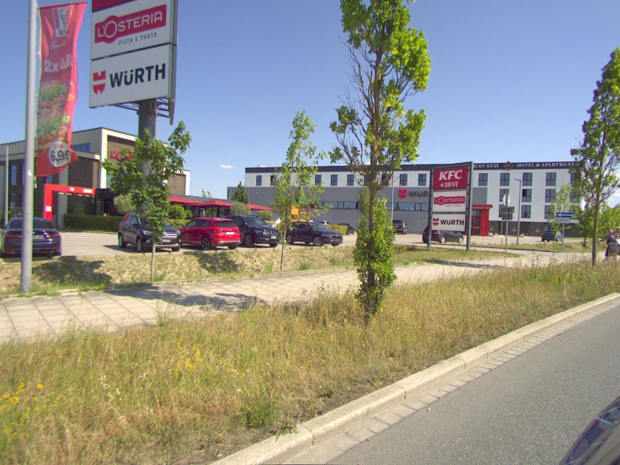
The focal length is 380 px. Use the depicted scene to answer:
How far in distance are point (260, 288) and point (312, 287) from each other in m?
1.12

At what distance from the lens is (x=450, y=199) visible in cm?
2026

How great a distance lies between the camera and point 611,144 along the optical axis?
1253 cm

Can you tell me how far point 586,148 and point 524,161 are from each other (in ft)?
248

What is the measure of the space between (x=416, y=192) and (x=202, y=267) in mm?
46797

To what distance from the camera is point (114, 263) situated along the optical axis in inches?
559

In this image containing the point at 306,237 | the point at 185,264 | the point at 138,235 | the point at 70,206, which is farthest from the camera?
the point at 70,206

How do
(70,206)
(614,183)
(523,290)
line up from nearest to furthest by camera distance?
(523,290)
(614,183)
(70,206)

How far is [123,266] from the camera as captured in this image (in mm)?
14175

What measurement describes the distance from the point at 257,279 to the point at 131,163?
595 centimetres

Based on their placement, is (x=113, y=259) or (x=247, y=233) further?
(x=247, y=233)

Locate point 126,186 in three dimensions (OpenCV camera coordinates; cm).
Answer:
(-540, -129, 1113)

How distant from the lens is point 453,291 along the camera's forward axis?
8.66m

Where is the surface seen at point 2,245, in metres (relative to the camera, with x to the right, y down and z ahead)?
(-10.39, 0.41, 12.68)

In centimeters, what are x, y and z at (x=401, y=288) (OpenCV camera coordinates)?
(180, 105, 768)

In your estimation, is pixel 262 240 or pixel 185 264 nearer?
pixel 185 264

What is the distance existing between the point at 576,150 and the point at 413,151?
35.8ft

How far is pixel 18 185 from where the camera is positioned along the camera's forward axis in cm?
3817

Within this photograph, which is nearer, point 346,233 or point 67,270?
point 67,270

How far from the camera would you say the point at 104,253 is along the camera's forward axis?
15.9 metres

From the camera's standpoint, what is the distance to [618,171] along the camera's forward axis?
497 inches

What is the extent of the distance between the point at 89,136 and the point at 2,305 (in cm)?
3814

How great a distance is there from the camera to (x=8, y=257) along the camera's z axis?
43.3ft
